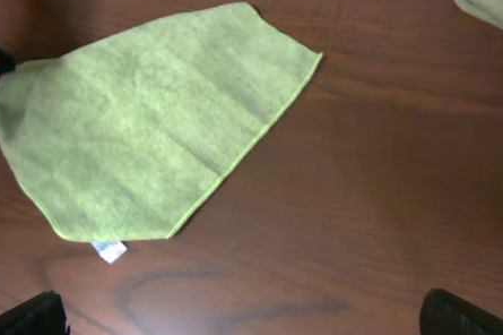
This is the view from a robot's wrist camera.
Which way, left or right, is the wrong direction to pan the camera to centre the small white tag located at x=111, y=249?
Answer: Right
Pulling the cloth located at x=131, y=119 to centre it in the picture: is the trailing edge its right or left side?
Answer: Left
